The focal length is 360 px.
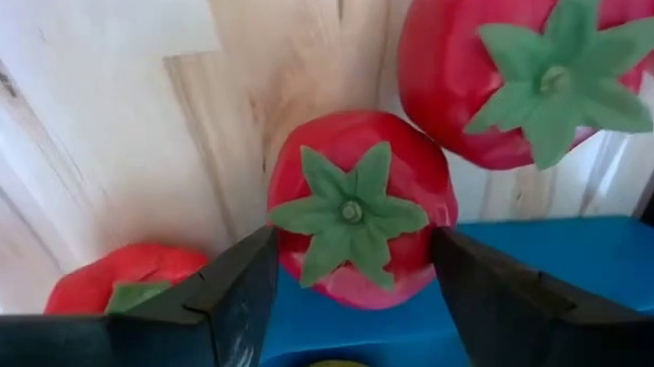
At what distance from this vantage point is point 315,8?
12.2 cm

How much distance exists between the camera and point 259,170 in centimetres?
15.0

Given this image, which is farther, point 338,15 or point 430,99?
point 338,15

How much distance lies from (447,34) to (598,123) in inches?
1.65

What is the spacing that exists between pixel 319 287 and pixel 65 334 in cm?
8.1

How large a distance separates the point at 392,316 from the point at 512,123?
0.090 meters

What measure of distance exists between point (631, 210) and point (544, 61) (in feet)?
0.600

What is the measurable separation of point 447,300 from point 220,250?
110mm

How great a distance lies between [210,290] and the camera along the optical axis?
66 mm

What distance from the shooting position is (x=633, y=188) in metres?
0.199

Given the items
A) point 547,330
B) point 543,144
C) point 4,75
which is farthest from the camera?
point 4,75

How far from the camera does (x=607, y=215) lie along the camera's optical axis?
0.206 meters

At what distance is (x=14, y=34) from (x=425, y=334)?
175 millimetres

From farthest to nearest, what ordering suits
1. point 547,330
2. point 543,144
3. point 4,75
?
point 4,75 > point 543,144 > point 547,330

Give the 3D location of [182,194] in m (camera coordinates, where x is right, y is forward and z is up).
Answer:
(-0.061, 0.150, -0.005)

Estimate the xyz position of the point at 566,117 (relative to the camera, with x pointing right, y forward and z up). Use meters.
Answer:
(0.058, 0.086, 0.016)

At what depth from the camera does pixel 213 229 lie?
0.162m

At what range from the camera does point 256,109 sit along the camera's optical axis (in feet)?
0.447

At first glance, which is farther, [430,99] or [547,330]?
[430,99]

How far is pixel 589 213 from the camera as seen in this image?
0.203 metres

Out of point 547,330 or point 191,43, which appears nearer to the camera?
point 547,330

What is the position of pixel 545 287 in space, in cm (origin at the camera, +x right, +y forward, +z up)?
(4.1, 6.8, -2.0)

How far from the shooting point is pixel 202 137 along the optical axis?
0.138 meters
